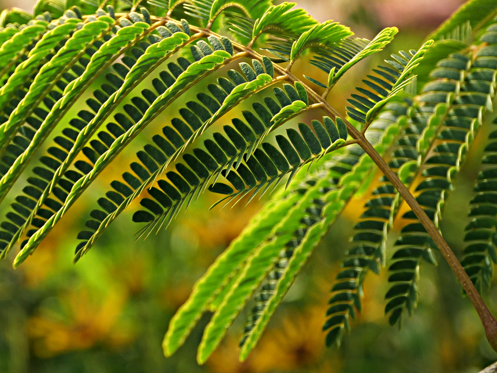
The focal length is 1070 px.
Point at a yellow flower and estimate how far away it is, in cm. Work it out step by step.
Location: (80, 323)
Opposite edges: (30, 335), (120, 313)
Apparent size = sqrt((120 - 30)^2 + (335 - 313)^2) = 93 px
Real size ≈ 6.2 cm
Distance from the camera = focal length * real size / apparent size = 1070 * 6.2 / 93 = 71.3 cm
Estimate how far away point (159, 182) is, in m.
0.360
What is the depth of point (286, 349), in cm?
66.0
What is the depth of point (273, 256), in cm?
39.6
